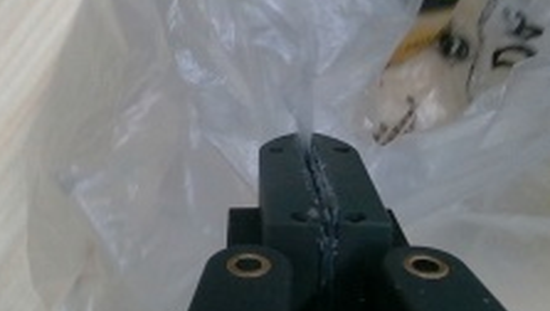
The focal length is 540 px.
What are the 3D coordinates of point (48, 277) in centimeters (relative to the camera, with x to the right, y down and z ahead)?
(-7.9, 4.3, 18.4)

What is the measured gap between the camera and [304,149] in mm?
116

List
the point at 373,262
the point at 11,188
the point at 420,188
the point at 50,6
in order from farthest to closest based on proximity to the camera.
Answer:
the point at 50,6, the point at 11,188, the point at 420,188, the point at 373,262

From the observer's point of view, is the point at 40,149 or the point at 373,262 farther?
the point at 40,149

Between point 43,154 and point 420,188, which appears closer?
point 420,188

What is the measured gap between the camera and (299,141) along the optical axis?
0.121 m

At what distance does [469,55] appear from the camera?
202 mm

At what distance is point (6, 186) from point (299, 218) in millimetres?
150

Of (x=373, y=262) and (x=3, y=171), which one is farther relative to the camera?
(x=3, y=171)

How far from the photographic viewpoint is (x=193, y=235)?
173 millimetres

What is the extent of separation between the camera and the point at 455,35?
207mm

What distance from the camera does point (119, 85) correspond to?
0.200 meters

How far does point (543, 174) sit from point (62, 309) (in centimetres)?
16.5

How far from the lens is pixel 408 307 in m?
0.065

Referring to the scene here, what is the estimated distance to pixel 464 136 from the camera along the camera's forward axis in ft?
0.575

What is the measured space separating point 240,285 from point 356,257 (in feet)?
0.068

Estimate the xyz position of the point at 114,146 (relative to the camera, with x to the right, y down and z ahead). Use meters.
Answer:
(-0.058, -0.003, 0.190)

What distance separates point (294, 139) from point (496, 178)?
0.084 m

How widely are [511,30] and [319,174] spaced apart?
0.436 feet

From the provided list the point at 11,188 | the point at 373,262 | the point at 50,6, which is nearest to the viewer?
the point at 373,262

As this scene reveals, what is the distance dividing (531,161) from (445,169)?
26mm

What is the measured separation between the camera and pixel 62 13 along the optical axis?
0.215 metres

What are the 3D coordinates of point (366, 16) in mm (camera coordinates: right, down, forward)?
(29, -44, 170)
